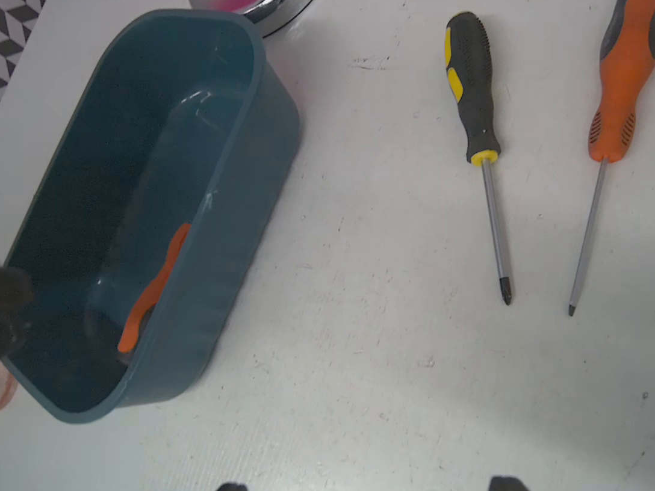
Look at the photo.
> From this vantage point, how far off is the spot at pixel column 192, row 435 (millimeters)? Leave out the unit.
260
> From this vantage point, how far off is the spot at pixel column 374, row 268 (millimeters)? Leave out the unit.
236
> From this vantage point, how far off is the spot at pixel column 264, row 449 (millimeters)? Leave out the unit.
234
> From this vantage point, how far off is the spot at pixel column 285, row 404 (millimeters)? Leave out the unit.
237
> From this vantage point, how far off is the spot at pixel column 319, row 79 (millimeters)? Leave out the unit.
296
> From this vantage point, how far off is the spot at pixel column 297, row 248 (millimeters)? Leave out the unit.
264
